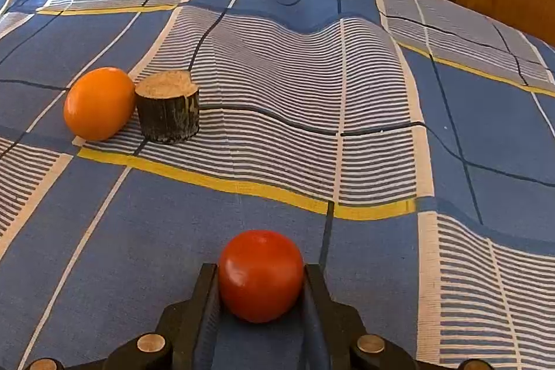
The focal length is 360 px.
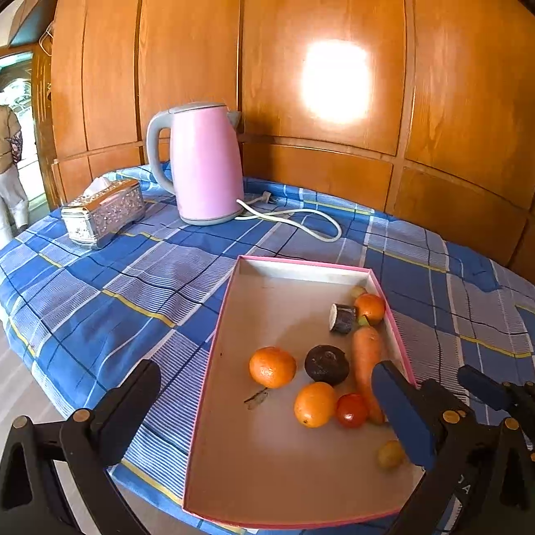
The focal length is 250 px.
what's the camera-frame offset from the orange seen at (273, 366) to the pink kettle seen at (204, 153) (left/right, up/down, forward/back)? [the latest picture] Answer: Left by 0.117 m, then up by 0.309 m, then forward by 0.202 m
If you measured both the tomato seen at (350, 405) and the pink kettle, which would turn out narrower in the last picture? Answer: The tomato
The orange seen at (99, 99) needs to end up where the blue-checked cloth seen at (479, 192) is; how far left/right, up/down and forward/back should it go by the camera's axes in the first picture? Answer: Right by 0.188 m, then down by 0.045 m, then back by 0.002 m
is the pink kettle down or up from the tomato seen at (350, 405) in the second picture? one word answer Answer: Up
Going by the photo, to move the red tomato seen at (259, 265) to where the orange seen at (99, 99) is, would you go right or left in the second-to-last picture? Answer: Left
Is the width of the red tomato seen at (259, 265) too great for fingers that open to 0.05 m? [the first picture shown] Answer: Nope
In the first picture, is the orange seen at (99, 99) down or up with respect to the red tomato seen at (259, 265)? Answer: Up
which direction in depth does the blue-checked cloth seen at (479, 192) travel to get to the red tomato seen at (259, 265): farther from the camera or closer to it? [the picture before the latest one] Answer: Closer
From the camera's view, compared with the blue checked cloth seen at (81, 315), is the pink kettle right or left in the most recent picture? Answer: Right
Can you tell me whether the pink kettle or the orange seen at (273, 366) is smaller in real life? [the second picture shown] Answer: The orange
